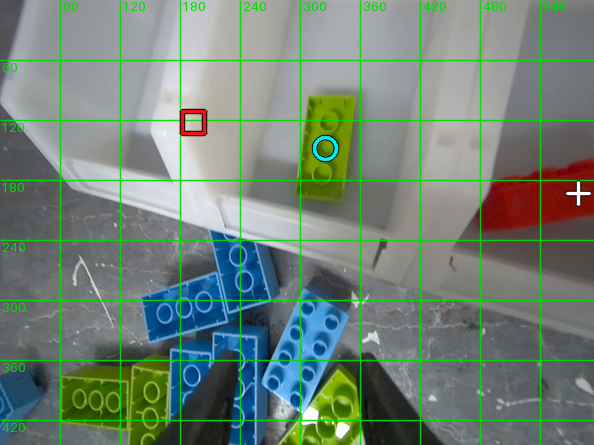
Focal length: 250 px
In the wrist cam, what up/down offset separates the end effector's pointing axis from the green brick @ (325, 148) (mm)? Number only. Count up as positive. 52
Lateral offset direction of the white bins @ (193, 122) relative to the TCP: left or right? left
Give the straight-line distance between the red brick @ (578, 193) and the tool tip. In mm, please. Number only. 142
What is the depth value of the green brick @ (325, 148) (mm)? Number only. 164
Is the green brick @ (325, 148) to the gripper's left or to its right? right
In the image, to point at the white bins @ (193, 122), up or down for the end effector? up
